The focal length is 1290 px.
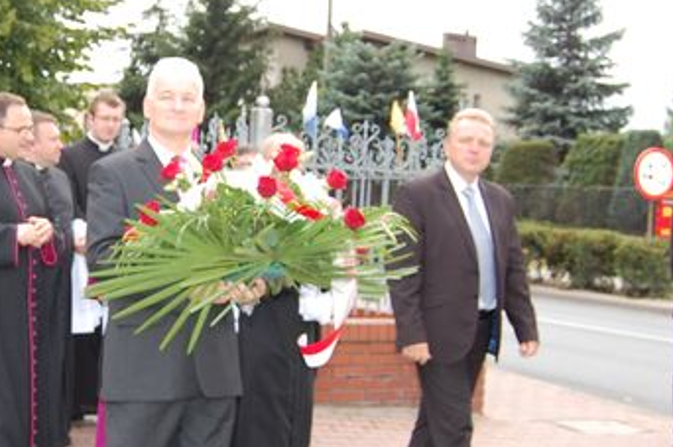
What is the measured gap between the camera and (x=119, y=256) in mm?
4767

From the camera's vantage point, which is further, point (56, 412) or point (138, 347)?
point (56, 412)

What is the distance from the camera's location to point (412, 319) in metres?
6.11

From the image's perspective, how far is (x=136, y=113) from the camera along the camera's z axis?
154 ft

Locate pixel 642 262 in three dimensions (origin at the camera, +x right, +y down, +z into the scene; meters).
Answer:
(5.42, 0.71, 23.97)

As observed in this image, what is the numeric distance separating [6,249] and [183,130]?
138cm

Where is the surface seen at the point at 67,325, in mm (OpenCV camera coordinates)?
(-1593, 610, 7555)

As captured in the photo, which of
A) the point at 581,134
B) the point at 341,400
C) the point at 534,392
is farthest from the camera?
the point at 581,134

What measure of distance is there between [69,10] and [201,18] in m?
33.1

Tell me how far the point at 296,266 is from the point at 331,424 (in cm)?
473

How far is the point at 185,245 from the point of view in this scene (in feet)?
15.1

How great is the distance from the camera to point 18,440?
597 centimetres

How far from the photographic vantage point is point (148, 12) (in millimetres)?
53324

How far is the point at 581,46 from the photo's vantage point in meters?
46.0

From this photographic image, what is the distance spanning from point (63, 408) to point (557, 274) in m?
19.5

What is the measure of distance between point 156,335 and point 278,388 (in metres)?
2.30

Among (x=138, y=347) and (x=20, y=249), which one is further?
(x=20, y=249)

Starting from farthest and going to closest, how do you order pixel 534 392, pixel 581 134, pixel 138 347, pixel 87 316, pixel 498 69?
1. pixel 498 69
2. pixel 581 134
3. pixel 534 392
4. pixel 87 316
5. pixel 138 347

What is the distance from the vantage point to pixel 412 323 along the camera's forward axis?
20.0 ft

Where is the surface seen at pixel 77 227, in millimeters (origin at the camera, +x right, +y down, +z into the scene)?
(-1566, 24, 7721)

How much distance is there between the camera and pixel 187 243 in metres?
4.59

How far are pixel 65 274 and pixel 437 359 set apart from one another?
1.99 metres

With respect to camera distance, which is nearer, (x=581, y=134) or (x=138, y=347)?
(x=138, y=347)
